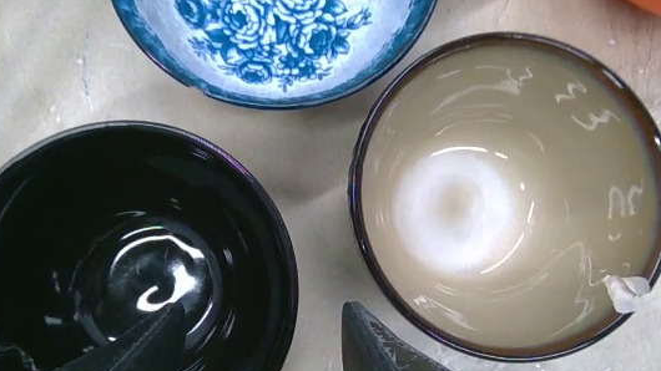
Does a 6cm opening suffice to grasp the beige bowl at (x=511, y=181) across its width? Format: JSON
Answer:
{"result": false}
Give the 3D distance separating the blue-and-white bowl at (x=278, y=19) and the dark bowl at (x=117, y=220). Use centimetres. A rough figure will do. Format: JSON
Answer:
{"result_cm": 11}
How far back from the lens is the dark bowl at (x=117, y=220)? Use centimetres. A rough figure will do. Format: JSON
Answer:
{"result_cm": 19}
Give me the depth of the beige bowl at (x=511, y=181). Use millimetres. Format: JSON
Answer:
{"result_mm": 216}
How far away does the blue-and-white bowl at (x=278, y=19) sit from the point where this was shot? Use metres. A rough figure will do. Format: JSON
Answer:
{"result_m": 0.21}
